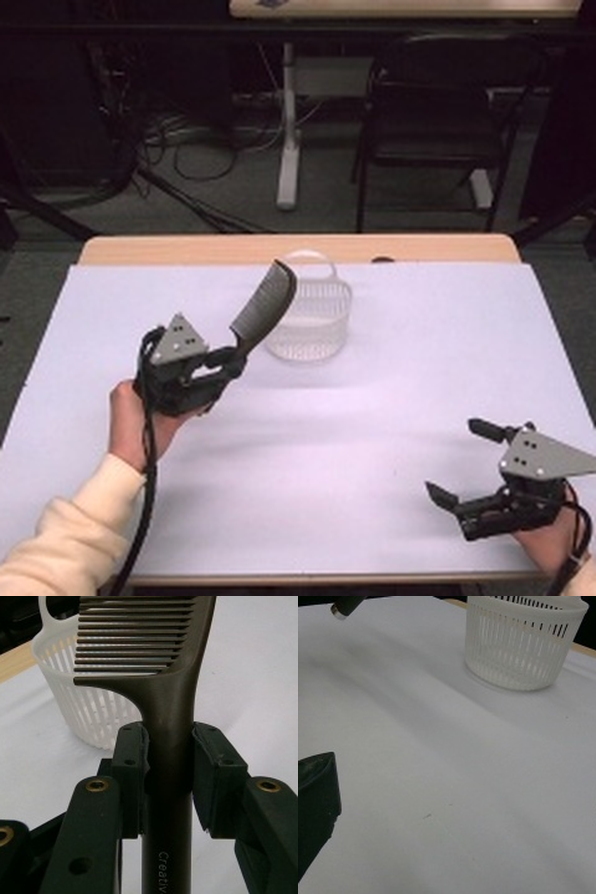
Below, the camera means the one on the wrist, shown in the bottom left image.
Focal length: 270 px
[request] Does the handle located at (168, 783) lie farther from the camera than the surface at (56, 788)?
[reply] no
[request] Does the surface at (33, 836) lie farther from the camera than the teeth located at (134, 634)?
[reply] no
[request] Does the basket located at (91, 701) lie farther from the camera than the surface at (87, 773)?
[reply] no
